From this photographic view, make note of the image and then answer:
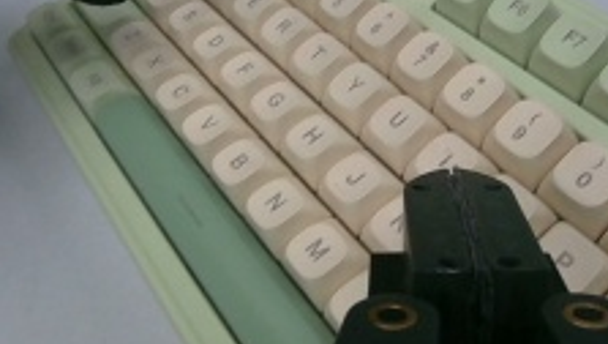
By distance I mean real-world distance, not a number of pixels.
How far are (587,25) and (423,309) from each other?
0.11 meters

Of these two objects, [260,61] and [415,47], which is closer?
[415,47]

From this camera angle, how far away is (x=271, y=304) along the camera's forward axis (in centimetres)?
14.2

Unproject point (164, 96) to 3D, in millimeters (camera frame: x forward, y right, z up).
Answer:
(192, -42, 23)

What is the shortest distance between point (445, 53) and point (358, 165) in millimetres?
39

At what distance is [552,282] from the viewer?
72 millimetres

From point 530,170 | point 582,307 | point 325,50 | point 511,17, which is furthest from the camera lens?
point 325,50

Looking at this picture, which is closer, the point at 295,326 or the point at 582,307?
the point at 582,307

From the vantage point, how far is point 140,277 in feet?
0.64

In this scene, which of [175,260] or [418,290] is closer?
[418,290]

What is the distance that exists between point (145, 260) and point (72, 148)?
5.8 cm

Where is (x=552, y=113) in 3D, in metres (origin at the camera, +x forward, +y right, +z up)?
(0.136, 0.060, 0.014)

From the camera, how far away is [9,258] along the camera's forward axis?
0.709ft

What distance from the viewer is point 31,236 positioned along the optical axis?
8.59 inches

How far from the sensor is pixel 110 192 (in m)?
0.19

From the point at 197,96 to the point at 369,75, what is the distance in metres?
0.05

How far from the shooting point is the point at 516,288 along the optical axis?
7.2 cm

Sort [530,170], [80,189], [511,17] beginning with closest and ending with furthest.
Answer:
[530,170] < [511,17] < [80,189]

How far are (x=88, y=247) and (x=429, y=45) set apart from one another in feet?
0.42

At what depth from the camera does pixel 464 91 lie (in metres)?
0.15

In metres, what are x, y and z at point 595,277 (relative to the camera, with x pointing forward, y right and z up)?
(0.115, 0.061, -0.022)

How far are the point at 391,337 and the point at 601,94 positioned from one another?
0.10m

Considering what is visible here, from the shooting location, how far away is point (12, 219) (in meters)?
0.23
